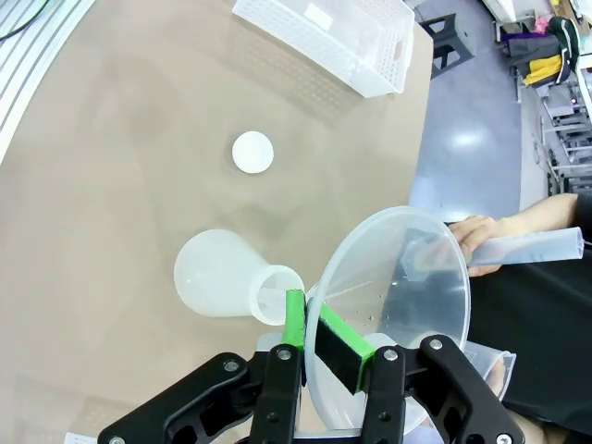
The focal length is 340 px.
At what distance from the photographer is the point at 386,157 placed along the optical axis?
1.824ft

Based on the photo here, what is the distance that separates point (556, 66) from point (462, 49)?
1696 mm

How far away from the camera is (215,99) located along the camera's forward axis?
397 mm

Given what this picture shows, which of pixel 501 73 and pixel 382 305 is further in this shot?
pixel 501 73

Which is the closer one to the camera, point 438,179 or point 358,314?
point 358,314

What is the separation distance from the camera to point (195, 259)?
381 mm

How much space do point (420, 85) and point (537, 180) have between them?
376.1 centimetres

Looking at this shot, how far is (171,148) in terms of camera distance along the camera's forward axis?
37.0 centimetres

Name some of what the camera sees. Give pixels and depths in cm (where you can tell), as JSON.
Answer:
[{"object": "funnel", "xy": [407, 296], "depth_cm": 20.1}, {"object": "flask", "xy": [222, 275]}]

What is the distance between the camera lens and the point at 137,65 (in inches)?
13.45

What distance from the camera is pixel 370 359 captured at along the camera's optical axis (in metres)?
0.109

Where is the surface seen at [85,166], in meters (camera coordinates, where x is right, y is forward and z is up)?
(-0.235, 0.315, 0.067)

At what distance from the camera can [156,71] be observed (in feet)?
1.167

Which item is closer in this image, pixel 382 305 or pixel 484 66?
pixel 382 305

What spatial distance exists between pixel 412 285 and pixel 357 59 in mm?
363

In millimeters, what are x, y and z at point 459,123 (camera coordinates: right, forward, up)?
(1213, 2228, 772)

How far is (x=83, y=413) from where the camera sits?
0.976ft

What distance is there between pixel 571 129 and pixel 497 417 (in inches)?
223.72
